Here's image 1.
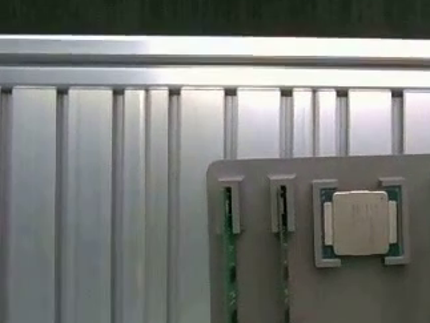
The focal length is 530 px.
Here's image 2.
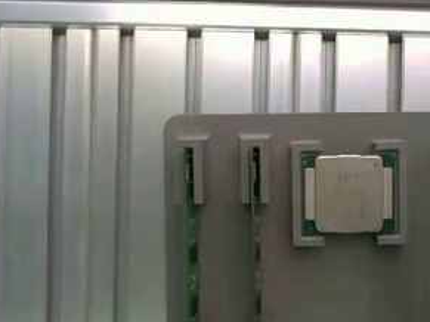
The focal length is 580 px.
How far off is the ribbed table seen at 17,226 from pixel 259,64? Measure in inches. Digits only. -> 6.7
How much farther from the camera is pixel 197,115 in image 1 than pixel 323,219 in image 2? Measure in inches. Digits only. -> 2.3
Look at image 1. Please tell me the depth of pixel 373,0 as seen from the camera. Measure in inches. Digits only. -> 47.8
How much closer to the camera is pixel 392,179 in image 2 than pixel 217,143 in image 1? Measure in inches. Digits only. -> 2.2
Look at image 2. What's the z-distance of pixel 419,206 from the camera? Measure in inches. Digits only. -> 13.0
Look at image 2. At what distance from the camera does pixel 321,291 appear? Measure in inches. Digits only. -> 13.2
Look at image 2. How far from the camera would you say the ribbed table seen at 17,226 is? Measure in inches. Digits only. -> 13.8
